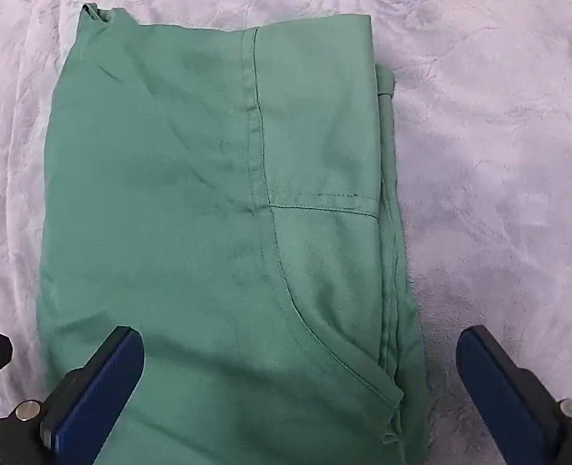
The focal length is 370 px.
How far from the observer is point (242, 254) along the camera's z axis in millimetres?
195

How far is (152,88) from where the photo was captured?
220 mm

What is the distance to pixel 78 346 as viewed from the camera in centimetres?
20.8

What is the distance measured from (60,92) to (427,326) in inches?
12.10

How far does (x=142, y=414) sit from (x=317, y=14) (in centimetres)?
30.6

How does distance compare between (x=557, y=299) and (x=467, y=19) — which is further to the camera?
(x=467, y=19)

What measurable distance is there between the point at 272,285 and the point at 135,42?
0.198 meters

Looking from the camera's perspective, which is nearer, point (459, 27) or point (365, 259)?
point (365, 259)

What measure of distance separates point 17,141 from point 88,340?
26.4cm

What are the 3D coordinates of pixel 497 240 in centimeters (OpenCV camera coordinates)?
(12.2, 0.5, 19.1)

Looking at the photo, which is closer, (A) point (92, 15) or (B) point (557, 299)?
(B) point (557, 299)

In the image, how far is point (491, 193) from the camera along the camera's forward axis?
0.646 ft

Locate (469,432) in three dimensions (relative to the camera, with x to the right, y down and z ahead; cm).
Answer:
(10.8, 12.1, 18.1)

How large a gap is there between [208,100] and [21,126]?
27.3 cm

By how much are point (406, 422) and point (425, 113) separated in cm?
18.6

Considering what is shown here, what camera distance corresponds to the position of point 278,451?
17.8cm

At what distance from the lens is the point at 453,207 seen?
201 mm

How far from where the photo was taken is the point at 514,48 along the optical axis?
207 mm

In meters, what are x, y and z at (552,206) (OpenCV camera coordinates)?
(0.162, -0.015, 0.185)

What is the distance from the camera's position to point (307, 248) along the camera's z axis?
0.609 ft

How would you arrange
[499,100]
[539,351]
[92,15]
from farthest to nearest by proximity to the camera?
[92,15]
[499,100]
[539,351]

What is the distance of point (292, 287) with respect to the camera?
18.4 centimetres

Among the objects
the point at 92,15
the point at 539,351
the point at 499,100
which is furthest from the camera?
the point at 92,15
